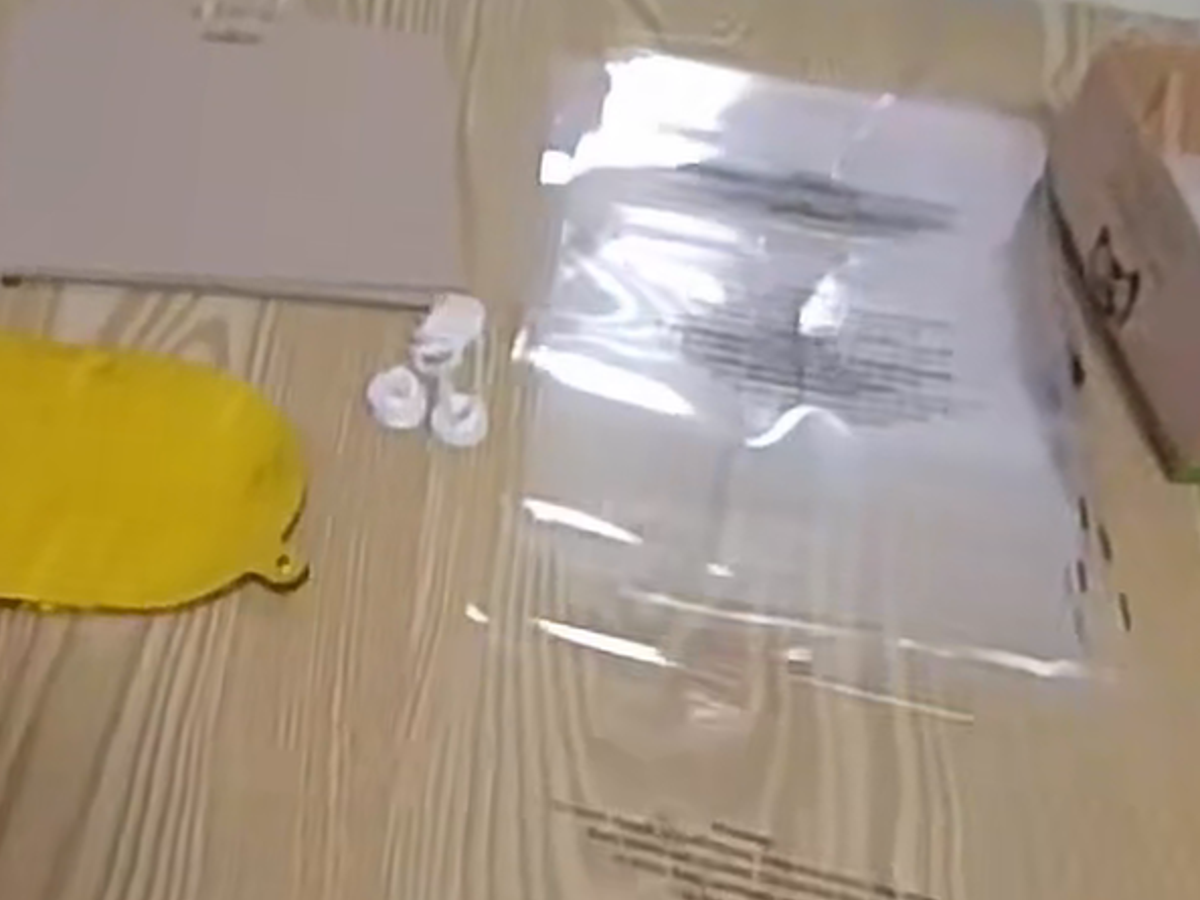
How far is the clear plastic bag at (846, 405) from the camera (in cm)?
61.9
